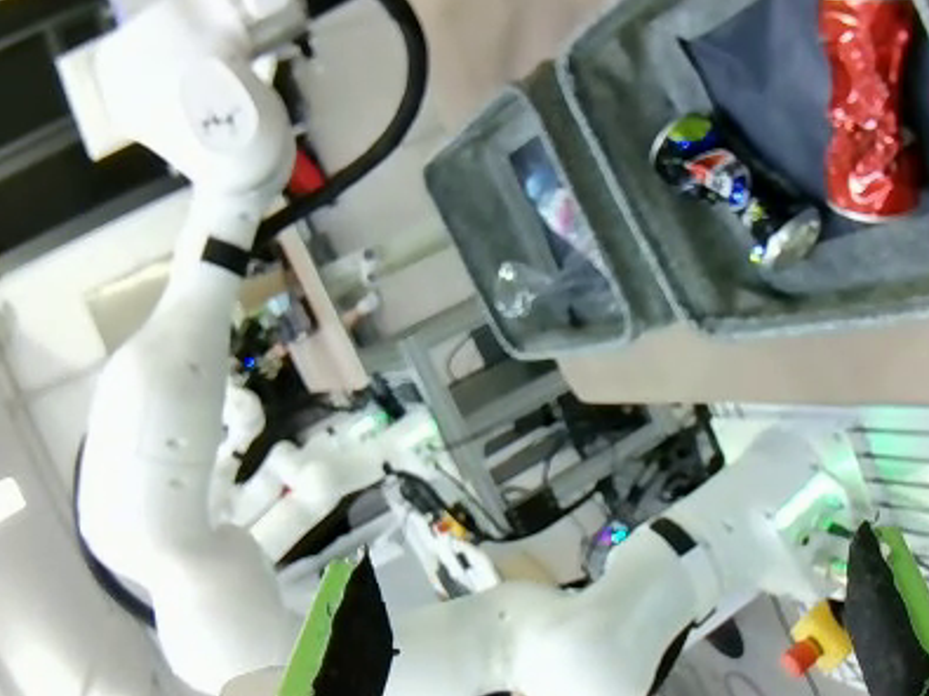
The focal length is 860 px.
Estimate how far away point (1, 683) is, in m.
2.458
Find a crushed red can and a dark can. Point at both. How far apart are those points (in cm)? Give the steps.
Crushed red can: pixel (866, 15), depth ≈ 37.5 cm
Dark can: pixel (699, 161), depth ≈ 53.7 cm
Difference in the image plane ≈ 7.4 cm
Depth difference = 53.7 - 37.5 = 16.2 cm
Total distance = √(difference in the image plane² + depth difference²) = √(7.4² + 16.2²) = 17.8 cm
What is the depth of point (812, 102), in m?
0.492
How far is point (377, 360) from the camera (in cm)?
230.0
